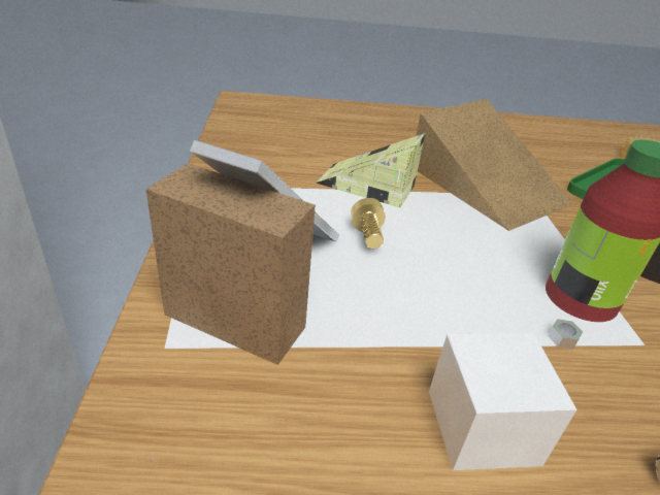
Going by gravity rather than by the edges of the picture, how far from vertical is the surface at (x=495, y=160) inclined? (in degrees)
66°.
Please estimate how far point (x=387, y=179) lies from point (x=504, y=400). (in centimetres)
27.6 cm.
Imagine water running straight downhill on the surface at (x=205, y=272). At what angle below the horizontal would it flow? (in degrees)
90°.
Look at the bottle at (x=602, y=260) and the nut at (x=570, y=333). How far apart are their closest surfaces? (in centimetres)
2.0 cm.
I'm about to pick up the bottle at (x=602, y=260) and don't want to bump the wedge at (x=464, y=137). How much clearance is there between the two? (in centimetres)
6.8 cm.
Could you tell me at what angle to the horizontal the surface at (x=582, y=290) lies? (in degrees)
90°.
